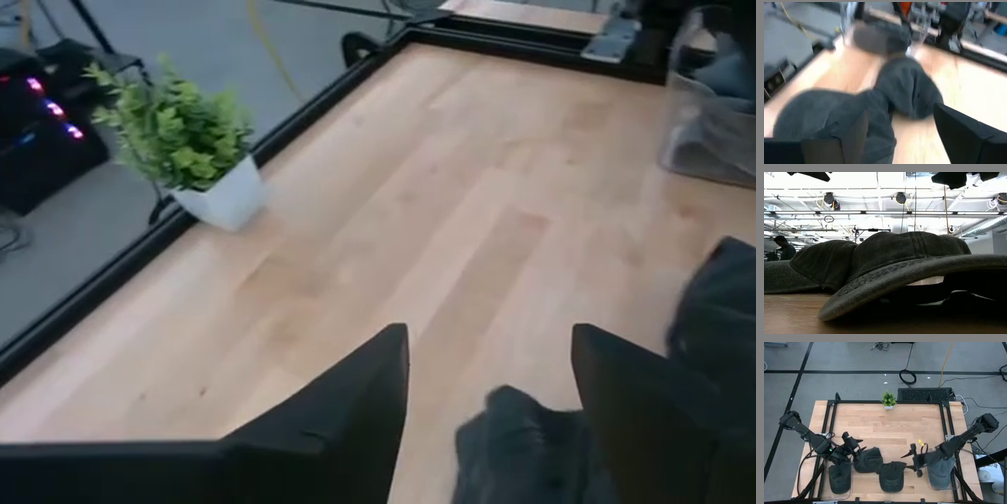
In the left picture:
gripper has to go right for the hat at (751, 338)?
yep

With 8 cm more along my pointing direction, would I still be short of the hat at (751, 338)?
yep

